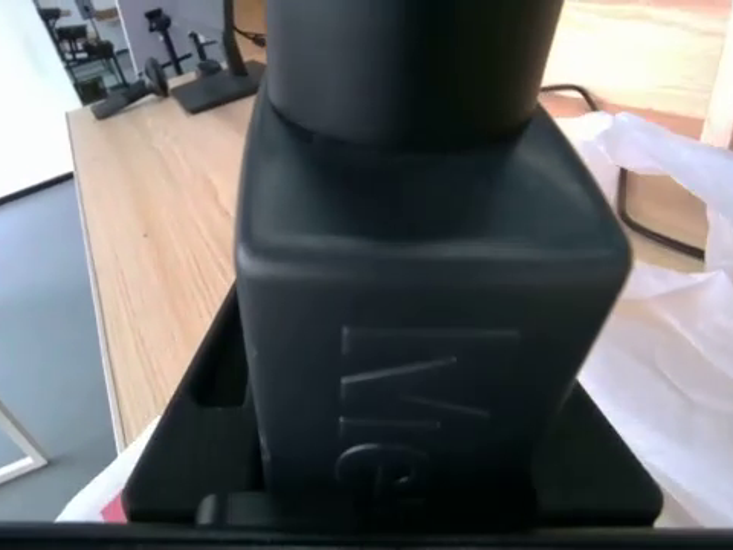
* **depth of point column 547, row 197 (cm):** 5
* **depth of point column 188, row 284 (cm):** 39
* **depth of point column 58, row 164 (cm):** 331
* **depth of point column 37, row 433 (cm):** 149
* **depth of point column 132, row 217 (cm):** 50
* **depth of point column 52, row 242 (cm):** 262
